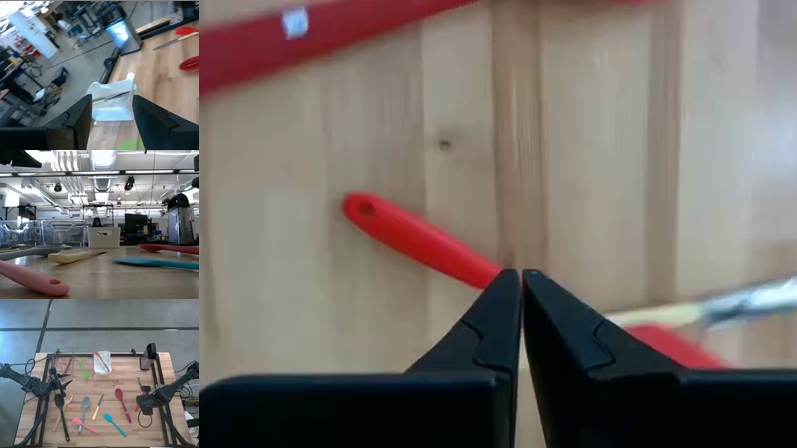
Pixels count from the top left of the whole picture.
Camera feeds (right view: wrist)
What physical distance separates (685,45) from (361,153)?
169 millimetres

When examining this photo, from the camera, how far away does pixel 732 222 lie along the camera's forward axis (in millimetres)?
223

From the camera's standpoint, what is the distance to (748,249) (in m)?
0.227

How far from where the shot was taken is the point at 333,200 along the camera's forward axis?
0.585 ft

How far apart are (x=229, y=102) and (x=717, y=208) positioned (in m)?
0.241

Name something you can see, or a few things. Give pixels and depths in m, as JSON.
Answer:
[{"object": "small red-handled utensil", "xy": [419, 241], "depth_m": 0.180}]

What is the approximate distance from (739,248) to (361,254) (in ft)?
0.656

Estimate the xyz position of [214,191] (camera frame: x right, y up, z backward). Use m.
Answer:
(-0.120, 0.014, -0.168)

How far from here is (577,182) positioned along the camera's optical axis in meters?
0.202

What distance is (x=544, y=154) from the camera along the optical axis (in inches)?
7.74

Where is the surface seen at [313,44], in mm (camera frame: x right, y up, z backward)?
(-73, 71, -158)

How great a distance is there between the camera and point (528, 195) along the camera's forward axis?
19.7 centimetres

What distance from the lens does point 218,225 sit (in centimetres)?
16.9

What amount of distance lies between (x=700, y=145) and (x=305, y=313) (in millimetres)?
213

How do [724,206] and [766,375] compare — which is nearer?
[766,375]

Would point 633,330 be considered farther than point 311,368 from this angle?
Yes

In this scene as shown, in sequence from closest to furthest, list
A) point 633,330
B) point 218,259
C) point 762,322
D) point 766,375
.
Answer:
1. point 766,375
2. point 218,259
3. point 633,330
4. point 762,322

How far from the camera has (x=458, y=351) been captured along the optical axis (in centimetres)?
6.4
